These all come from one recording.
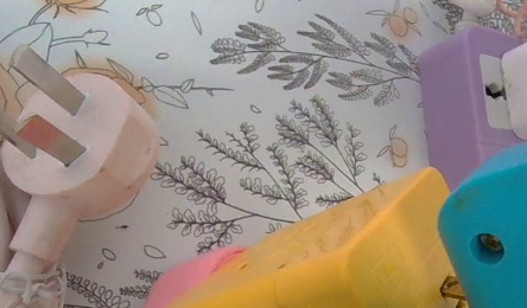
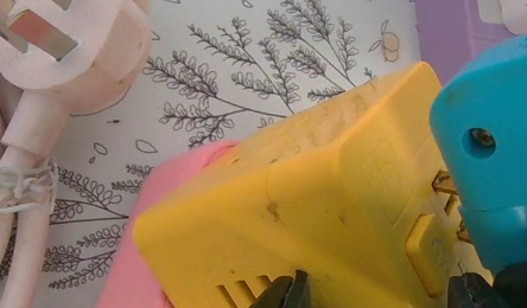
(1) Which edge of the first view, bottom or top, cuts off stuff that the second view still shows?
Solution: bottom
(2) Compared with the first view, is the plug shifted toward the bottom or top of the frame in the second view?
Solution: top
